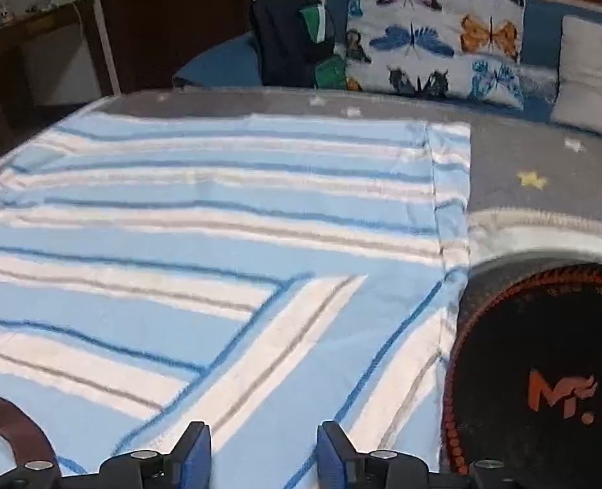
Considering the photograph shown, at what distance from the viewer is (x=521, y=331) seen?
227 mm

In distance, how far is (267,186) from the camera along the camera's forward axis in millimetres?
340

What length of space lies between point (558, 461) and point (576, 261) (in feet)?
0.485

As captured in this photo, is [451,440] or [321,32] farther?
[321,32]

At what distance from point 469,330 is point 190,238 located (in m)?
0.171

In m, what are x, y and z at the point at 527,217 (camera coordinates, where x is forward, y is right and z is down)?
(0.308, 0.155, -0.022)

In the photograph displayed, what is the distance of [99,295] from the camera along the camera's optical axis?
25.3 centimetres

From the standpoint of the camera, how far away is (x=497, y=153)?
389 mm

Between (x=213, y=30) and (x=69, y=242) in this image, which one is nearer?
(x=69, y=242)

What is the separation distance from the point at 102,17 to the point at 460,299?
8.487 ft

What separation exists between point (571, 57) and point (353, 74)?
0.760 meters

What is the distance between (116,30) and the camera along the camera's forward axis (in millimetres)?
2254

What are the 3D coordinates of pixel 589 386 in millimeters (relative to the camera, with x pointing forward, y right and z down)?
(195, 139, 62)

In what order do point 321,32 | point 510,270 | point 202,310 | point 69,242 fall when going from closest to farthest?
point 202,310
point 510,270
point 69,242
point 321,32

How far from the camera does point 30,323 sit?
236mm

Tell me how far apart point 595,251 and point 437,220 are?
0.370ft

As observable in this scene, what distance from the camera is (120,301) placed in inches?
9.74

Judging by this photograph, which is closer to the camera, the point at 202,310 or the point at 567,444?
the point at 567,444

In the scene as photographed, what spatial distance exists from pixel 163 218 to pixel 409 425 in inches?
8.29

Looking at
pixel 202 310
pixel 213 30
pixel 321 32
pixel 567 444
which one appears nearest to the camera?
pixel 567 444

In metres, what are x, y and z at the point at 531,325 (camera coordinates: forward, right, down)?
(0.229, 0.120, 0.038)

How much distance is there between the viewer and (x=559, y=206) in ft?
1.042

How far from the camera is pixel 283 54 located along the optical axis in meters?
1.271
